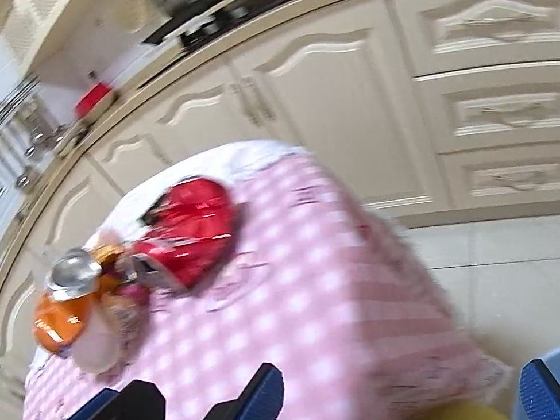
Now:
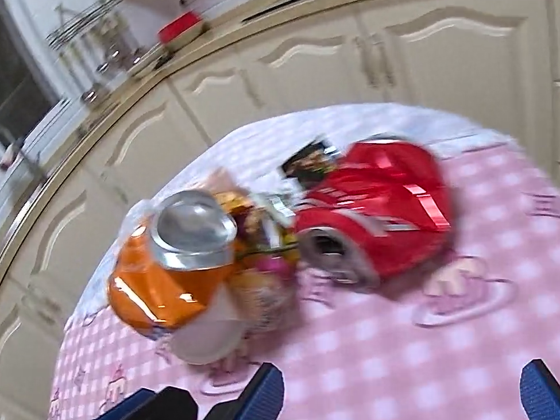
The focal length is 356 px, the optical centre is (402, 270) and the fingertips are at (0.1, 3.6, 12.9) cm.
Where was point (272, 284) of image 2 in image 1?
[126, 302]
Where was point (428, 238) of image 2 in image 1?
[208, 247]
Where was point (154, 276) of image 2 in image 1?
[57, 312]
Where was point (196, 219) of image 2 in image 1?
[69, 267]
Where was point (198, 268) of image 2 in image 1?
[74, 297]
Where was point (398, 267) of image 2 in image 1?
[191, 273]
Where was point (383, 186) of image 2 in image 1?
[185, 216]
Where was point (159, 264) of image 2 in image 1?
[54, 300]
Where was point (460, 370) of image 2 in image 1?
[228, 337]
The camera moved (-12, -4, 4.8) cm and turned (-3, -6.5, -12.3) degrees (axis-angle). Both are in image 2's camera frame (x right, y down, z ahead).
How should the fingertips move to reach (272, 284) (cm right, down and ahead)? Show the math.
In image 1: (126, 302)
Lens distortion: too large to triangulate
Depth ~ 19.6 cm
Right of the camera ~ -7.5 cm
Down from the camera ~ 0.8 cm
Offset = (right, down, depth) - fingertips = (-7.5, 0.8, 19.6) - (0.1, 3.6, 12.9) = (-7.6, -2.8, 6.7) cm
If I closed now, would that point be between the fingertips? no
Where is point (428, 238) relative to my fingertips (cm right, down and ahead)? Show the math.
In image 1: (208, 247)
Lens distortion: too large to triangulate
Depth ~ 19.6 cm
Right of the camera = (x - centre x) * depth / focal length = (428 - 402) * 19.6 / 356 = 1.4 cm
Down from the camera = (y - centre y) * depth / focal length = (238 - 270) * 19.6 / 356 = -1.8 cm
Offset = (right, down, depth) - fingertips = (1.4, -1.8, 19.6) - (0.1, 3.6, 12.9) = (1.3, -5.4, 6.7) cm
If I closed now, would that point be between the fingertips? no
